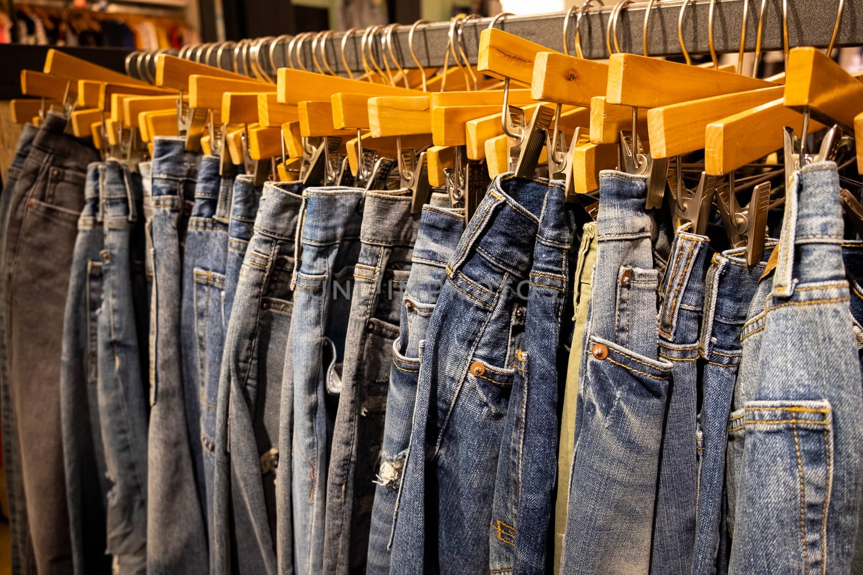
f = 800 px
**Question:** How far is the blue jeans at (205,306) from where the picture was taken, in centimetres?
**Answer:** 74.8 cm

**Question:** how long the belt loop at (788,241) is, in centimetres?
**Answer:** 6.3 cm

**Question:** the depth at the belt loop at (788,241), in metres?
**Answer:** 0.403 m

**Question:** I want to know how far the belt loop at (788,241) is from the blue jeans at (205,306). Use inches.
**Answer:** 20.6 in

